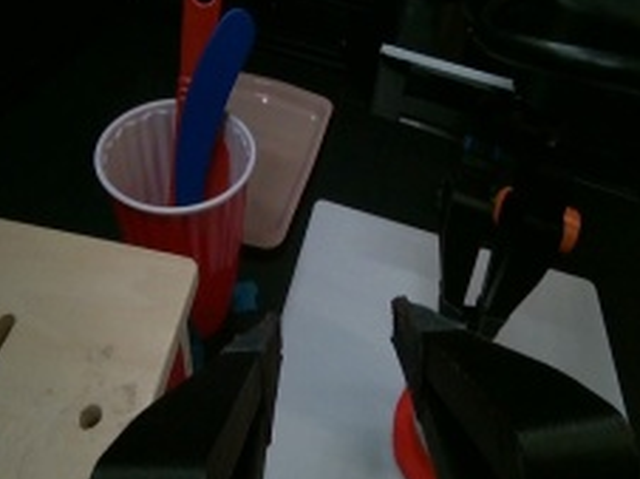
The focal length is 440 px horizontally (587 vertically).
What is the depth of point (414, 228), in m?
0.42
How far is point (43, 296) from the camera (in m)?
0.20
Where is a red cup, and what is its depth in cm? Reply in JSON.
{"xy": [134, 157], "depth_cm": 28.9}
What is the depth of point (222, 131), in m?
0.31
